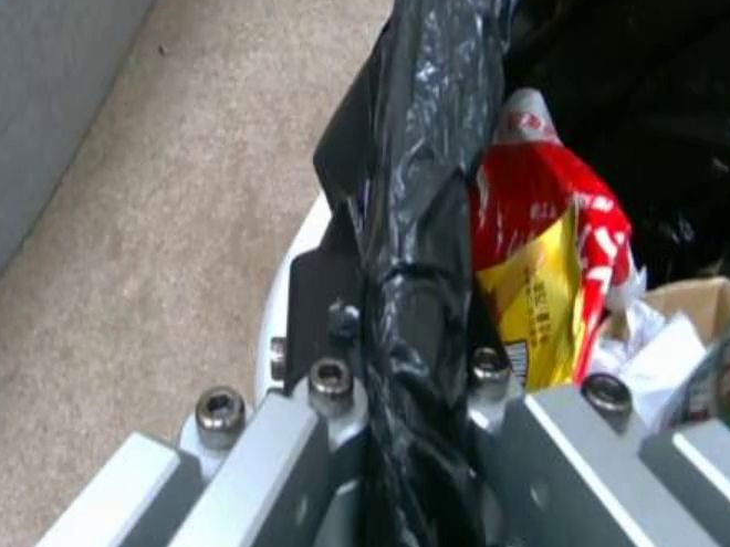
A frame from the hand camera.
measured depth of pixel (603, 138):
28.9 centimetres
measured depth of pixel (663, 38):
24.7 centimetres
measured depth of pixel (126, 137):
49.1 centimetres
